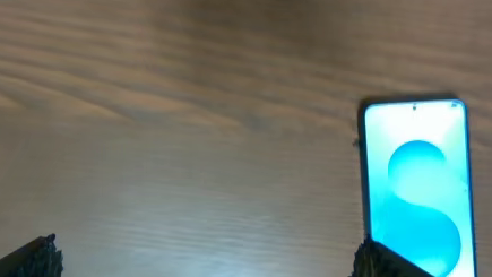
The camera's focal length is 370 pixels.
How far left or right should I steer the arm to line up with the phone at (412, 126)? Round it. Reply in plain English.
Seen from the wrist camera, the phone is offset from the fingertips by 14cm right.
How far from the camera would you say the phone is? Round it. Reply in plain English.
From the viewpoint of this photo, the phone is 26cm away.
